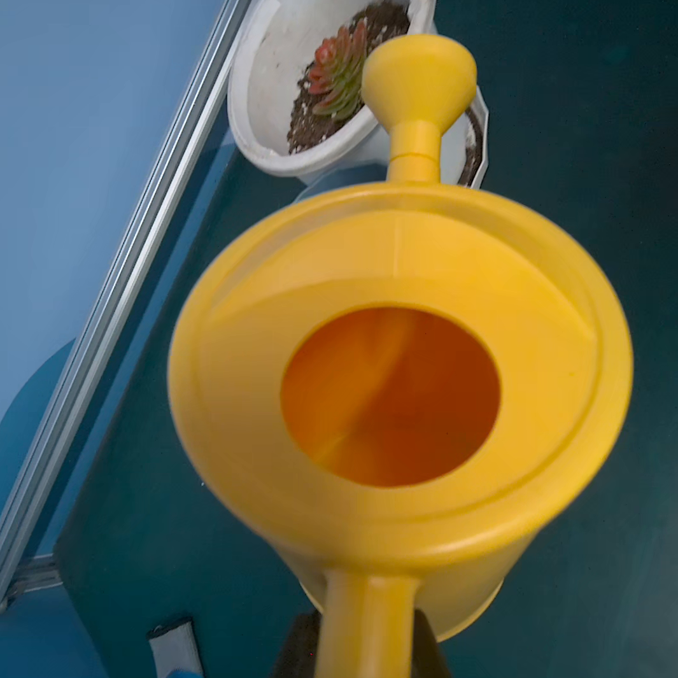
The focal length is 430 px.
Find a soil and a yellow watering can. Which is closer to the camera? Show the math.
Soil: pixel (384, 15), depth ≈ 30.4 cm
Yellow watering can: pixel (473, 302), depth ≈ 8.5 cm
Comparison: 8.5 < 30.4
Closer to the camera: yellow watering can
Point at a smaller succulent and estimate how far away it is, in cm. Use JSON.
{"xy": [333, 76], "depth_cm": 30.8}
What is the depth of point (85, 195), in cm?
46.5
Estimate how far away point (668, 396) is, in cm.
28.8
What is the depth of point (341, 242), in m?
0.093
